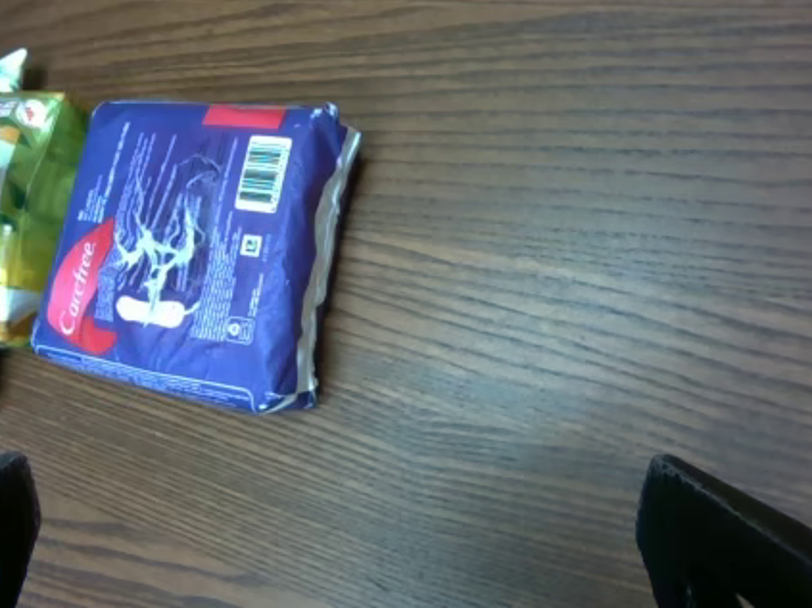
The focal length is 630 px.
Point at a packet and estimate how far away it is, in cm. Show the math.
Position in the image: (196, 242)
Edges: (170, 391), (219, 105)
Size in pixels = sqrt((219 - 170)^2 + (391 - 105)^2) = 290 px
Real size ≈ 12.3 cm
Depth = focal length * real size / size in pixels = 630 * 12.3 / 290 = 26.7 cm
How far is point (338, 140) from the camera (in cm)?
26.8
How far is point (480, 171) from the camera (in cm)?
28.5
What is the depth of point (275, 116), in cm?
26.4
